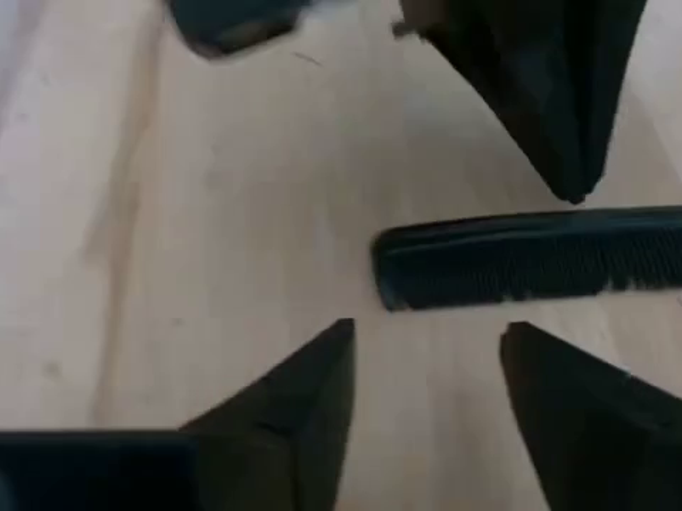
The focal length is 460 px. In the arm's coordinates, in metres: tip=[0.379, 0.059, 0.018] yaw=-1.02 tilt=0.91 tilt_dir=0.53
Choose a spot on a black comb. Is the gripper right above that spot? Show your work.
Black comb: pixel (567, 256)
Going straight down, the gripper lands at: (419, 365)
Offset right in the image ≈ 0.048 m
Offset up in the image ≈ 0.036 m
Image right, in the arm's axes = (cos(yaw), sin(yaw)) = (cos(-1.02), sin(-1.02)) = (0.523, -0.852)
Image up, in the arm's axes = (-sin(yaw), cos(yaw)) = (0.852, 0.523)
Move = offset right × image right + offset up × image up = 0.048 × (0.523, -0.852) + 0.036 × (0.852, 0.523) = (0.056, -0.022) m
Target = tip + move = (0.379, 0.059) + (0.056, -0.022) = (0.435, 0.037) m
Distance to move = √(0.056² + (-0.022)²) = 0.060 m
Lined up (within 0.02 m)? 0.060 ≥ 0.02, so no
